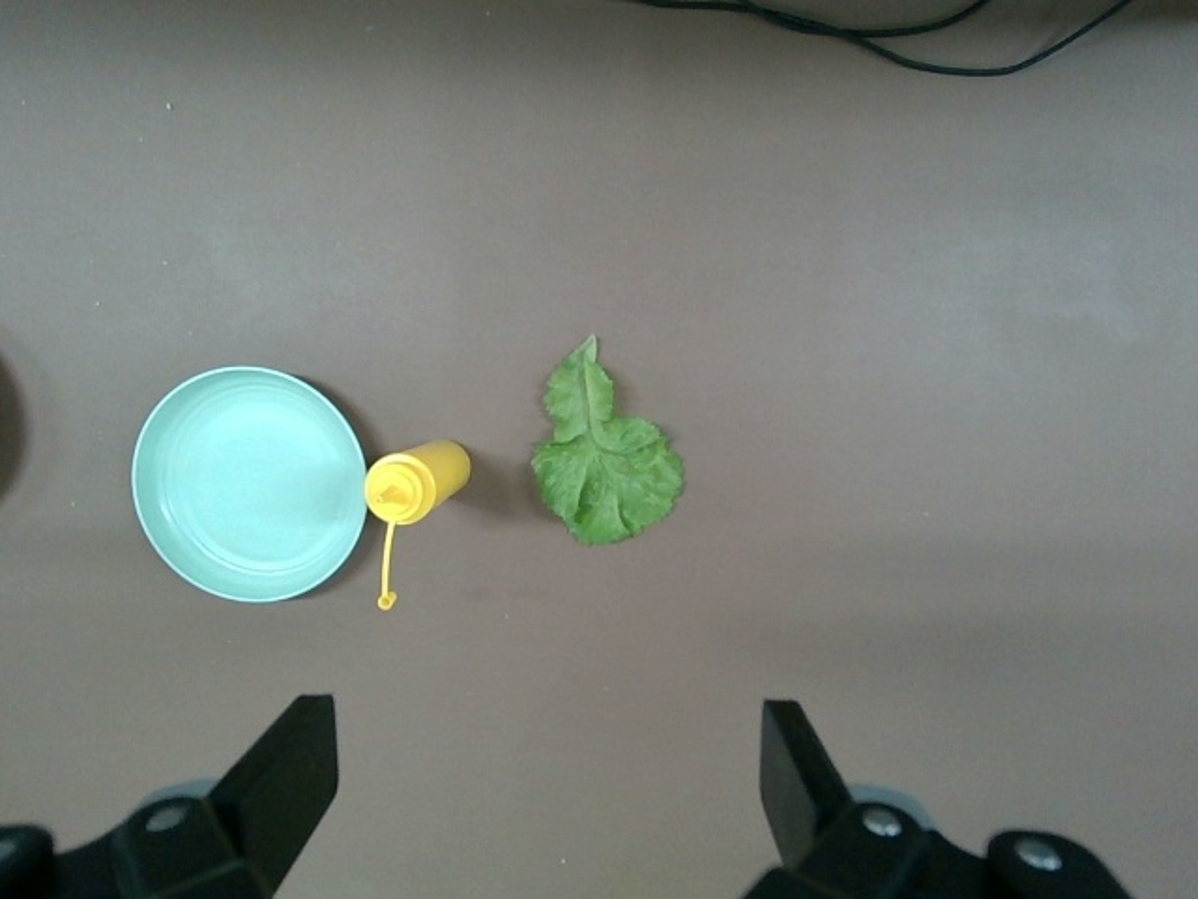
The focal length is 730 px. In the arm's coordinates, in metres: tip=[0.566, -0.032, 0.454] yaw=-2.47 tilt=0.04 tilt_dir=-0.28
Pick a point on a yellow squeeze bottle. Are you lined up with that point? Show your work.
Yellow squeeze bottle: at (409, 482)
Spot straight below the gripper: (599, 481)
Offset right in the picture ≈ -0.120 m
Offset up in the picture ≈ 0.018 m
Picture right, in the arm's axes = (cos(yaw), sin(yaw)) = (cos(-2.47), sin(-2.47)) = (-0.783, -0.622)
Picture up, in the arm's axes = (-sin(yaw), cos(yaw)) = (0.622, -0.783)
Move = offset right * picture right + offset up * picture up = -0.120 * (-0.783, -0.622) + 0.018 * (0.622, -0.783) = (0.105, 0.061) m
Goal = tip + move = (0.566, -0.032) + (0.105, 0.061) = (0.671, 0.029) m
Distance to move = sqrt(0.105^2 + 0.061^2) = 0.121 m
Lined up (within 0.02 m)? 0.121 >= 0.02, so no
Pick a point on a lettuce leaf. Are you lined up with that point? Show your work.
Lettuce leaf: at (609, 469)
Spot straight below the gripper: (599, 481)
Offset right in the picture ≈ 0.008 m
Offset up in the picture ≈ 0.010 m
Picture right, in the arm's axes = (cos(yaw), sin(yaw)) = (cos(-2.47), sin(-2.47)) = (-0.783, -0.622)
Picture up, in the arm's axes = (-sin(yaw), cos(yaw)) = (0.622, -0.783)
Move = offset right * picture right + offset up * picture up = 0.008 * (-0.783, -0.622) + 0.010 * (0.622, -0.783) = (0.000, -0.013) m
Goal = tip + move = (0.566, -0.032) + (0.000, -0.013) = (0.566, -0.045) m
Distance to move = sqrt(0.000^2 + (-0.013)^2) = 0.013 m
Lined up (within 0.02 m)? 0.013 < 0.02, so yes
